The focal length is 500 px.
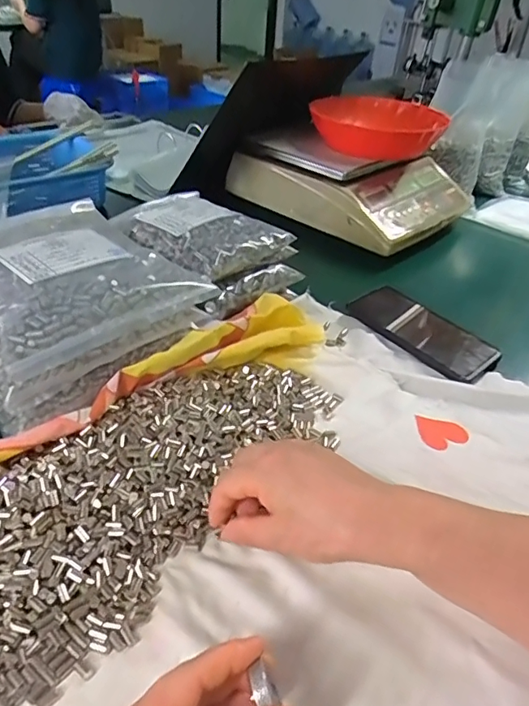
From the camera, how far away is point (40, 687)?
270 mm

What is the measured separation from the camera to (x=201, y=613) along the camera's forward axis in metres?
0.307

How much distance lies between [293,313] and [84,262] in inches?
8.52

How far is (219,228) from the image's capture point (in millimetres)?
527

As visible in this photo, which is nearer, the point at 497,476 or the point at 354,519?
the point at 354,519

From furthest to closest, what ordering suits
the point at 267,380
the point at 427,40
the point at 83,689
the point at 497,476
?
the point at 427,40 > the point at 267,380 > the point at 497,476 > the point at 83,689

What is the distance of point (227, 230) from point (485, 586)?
397 millimetres

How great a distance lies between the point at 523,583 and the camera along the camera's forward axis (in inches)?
10.68

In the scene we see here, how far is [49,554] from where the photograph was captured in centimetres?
31.4

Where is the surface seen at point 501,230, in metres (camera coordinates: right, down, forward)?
(0.392, -0.202, 0.822)

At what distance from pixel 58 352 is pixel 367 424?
0.265 m

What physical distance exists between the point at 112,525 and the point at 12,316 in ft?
0.558

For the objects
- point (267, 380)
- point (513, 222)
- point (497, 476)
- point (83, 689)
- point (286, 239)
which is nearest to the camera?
point (83, 689)

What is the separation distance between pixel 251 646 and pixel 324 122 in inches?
27.48

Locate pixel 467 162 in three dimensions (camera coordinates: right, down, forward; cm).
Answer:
(35.3, -33.0, 86.3)

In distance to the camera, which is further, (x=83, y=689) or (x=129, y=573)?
(x=129, y=573)

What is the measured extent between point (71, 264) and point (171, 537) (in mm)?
238

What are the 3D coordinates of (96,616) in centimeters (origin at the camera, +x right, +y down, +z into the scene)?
(-10.1, 15.8, 29.8)

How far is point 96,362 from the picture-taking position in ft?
1.347

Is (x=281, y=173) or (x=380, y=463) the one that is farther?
(x=281, y=173)

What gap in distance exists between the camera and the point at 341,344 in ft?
1.789

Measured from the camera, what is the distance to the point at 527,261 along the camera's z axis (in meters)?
0.807

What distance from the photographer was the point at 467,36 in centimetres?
134.9
